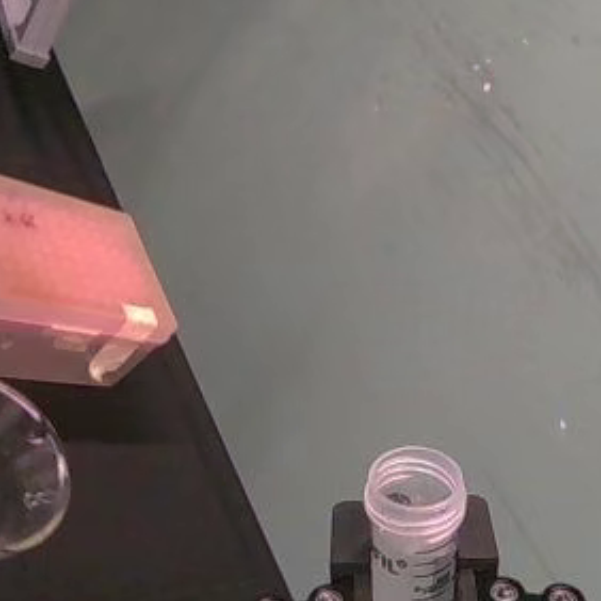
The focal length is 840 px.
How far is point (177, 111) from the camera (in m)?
1.079
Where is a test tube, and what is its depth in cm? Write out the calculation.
Location: (414, 484)
Opposite edges: (371, 572), (452, 572)
Apparent span = 452 − 371 = 81 px
Actual span ≈ 1.4 cm
Distance from the camera = focal length × actual span / apparent span = 840 × 1.4 / 81 = 14.5 cm
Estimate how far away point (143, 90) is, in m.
1.127
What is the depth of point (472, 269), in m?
0.808
